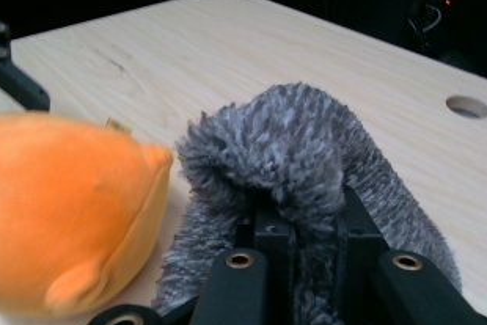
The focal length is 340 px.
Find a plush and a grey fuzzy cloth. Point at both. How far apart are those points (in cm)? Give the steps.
Plush: pixel (52, 184), depth ≈ 17.2 cm
Grey fuzzy cloth: pixel (286, 145), depth ≈ 8.2 cm
Difference across the image ≈ 11.4 cm
Depth difference = 17.2 − 8.2 = 9.0 cm
Total distance = √(difference across the image² + depth difference²) = √(11.4² + 9.0²) = 14.5 cm
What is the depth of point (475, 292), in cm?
23.1
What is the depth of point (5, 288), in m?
0.164
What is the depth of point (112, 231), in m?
0.185
